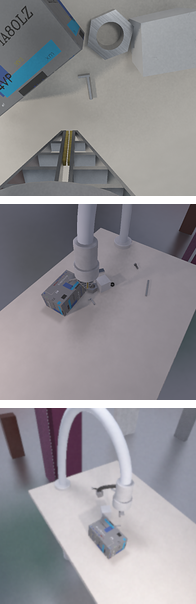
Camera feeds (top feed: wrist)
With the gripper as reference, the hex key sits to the right.
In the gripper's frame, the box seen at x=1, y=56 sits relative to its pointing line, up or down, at 0.05m up.
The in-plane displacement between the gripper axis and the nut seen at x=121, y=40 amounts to 0.05m to the right and 0.06m up.
